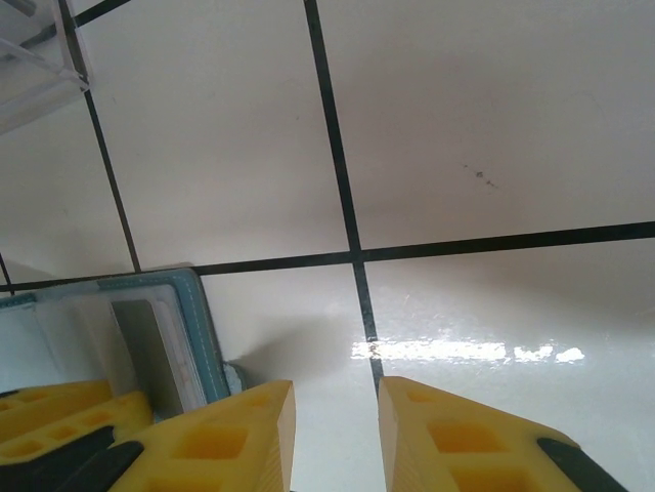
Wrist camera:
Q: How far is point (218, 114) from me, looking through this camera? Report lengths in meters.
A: about 0.136 meters
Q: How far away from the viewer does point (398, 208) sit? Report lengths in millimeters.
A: about 120 millimeters
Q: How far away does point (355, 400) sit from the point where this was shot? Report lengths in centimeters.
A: about 14.3 centimeters
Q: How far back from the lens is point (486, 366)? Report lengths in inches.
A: about 4.8 inches
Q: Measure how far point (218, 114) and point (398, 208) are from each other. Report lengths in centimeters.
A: about 6.9 centimeters
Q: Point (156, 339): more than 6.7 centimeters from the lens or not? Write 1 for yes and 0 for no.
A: 1
